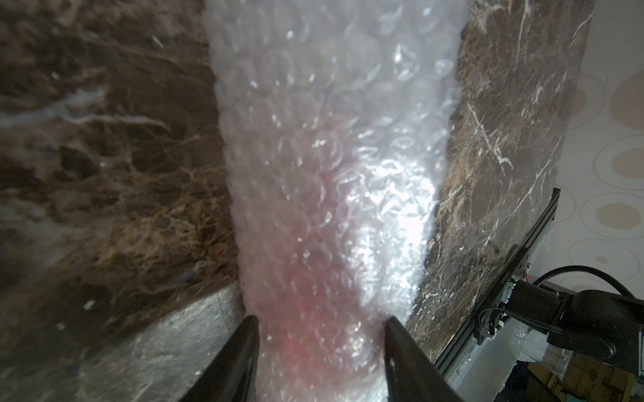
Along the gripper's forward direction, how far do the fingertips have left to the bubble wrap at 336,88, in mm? 8 millimeters more.
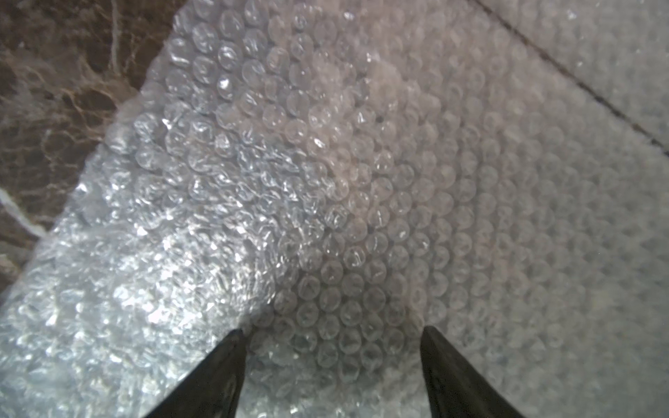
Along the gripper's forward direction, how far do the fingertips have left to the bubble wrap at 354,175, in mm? 33 millimeters more.
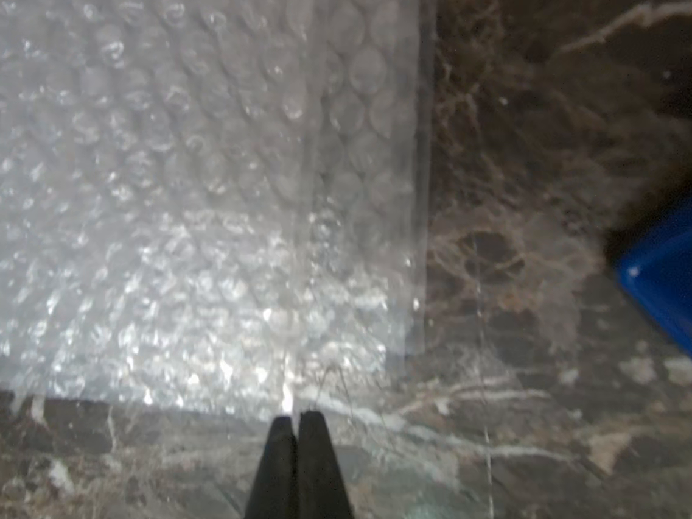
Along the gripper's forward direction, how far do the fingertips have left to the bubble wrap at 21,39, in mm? 53 millimeters more.
